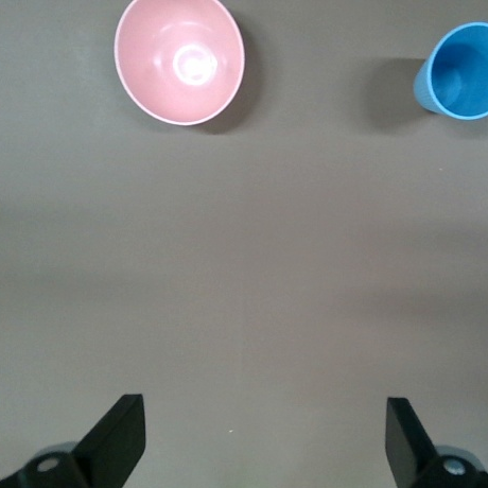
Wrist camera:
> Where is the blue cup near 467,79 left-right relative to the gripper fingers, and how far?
Right 204mm.
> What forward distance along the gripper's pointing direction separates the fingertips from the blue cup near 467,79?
317mm.
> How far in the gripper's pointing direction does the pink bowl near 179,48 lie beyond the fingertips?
328mm.
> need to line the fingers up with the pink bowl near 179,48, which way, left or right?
Left.
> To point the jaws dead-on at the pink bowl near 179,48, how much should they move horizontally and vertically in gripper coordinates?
Left 117mm, up 258mm.
